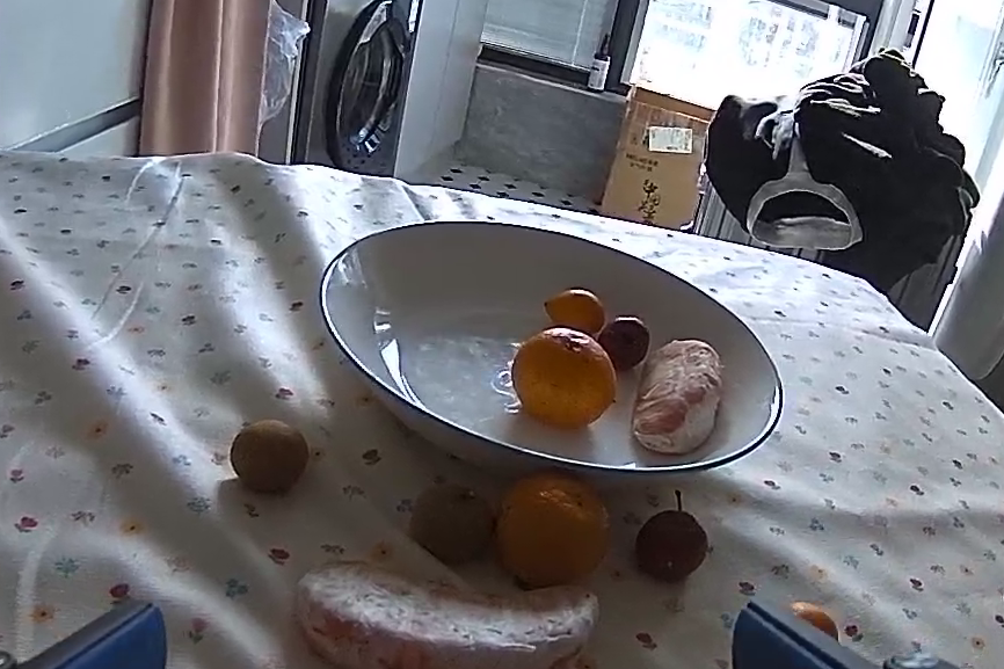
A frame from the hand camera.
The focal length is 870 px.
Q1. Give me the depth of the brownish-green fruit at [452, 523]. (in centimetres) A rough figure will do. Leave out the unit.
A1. 28

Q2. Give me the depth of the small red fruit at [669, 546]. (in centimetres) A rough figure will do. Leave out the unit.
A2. 30

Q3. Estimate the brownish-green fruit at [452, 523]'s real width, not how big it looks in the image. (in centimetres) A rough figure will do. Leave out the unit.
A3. 3

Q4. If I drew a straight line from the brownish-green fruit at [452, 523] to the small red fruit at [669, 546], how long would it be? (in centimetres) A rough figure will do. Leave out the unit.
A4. 8

